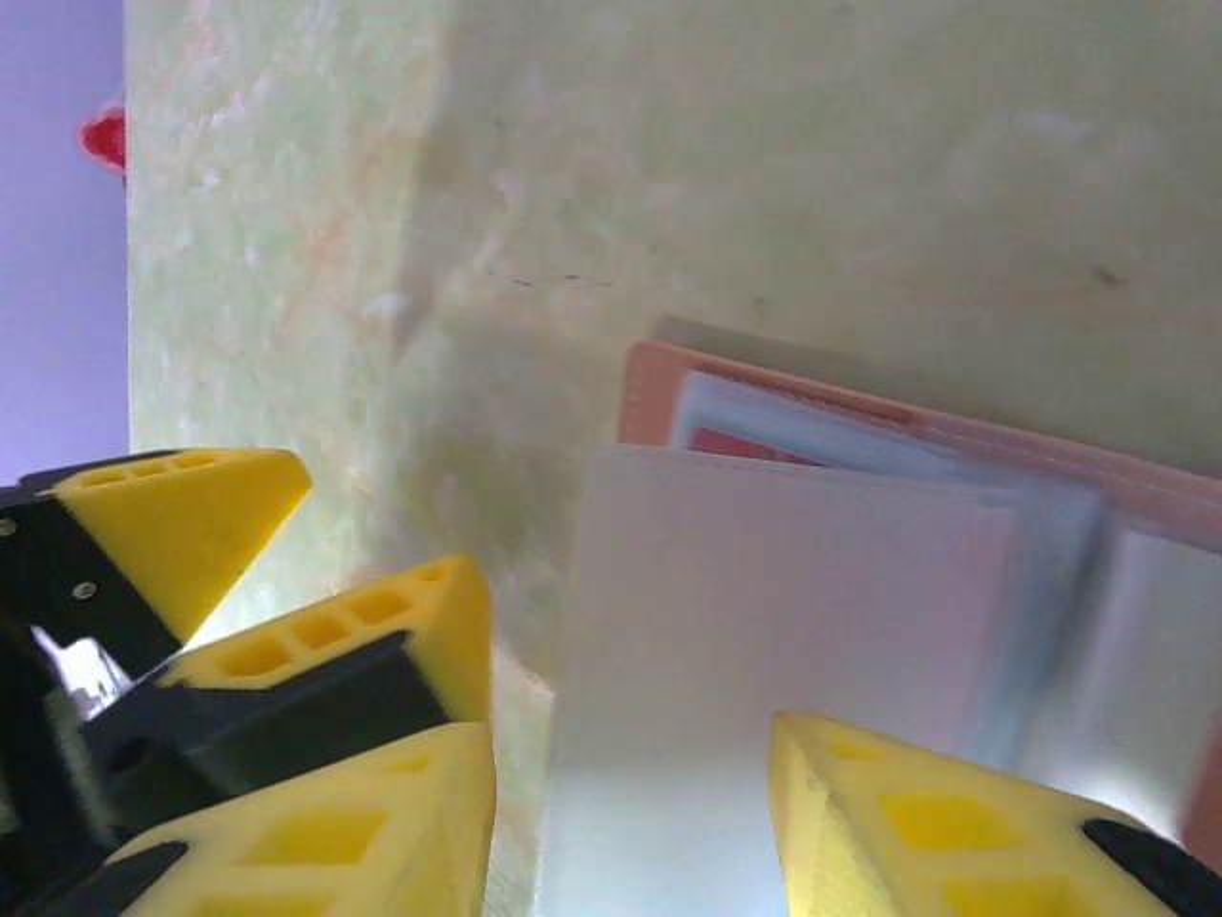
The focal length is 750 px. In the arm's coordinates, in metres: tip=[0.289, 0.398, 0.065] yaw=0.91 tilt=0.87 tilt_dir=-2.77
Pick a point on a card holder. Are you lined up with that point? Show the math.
Card holder: at (858, 404)
Going straight down, the gripper lands at: (792, 679)
Error right in the picture: about 0.005 m
Error up in the picture: about 0.044 m
Picture right, in the arm's axes = (cos(yaw), sin(yaw)) = (cos(0.91), sin(0.91)) = (0.614, 0.790)
Picture up, in the arm's axes = (-sin(yaw), cos(yaw)) = (-0.790, 0.614)
Move = error right * picture right + error up * picture up = 0.005 * (0.614, 0.790) + 0.044 * (-0.790, 0.614) = (-0.032, 0.031) m
Target = tip + move = (0.289, 0.398) + (-0.032, 0.031) = (0.257, 0.429) m
Distance to move = sqrt((-0.032)^2 + 0.031^2) = 0.045 m
Lined up (within 0.02 m)? 0.045 >= 0.02, so no
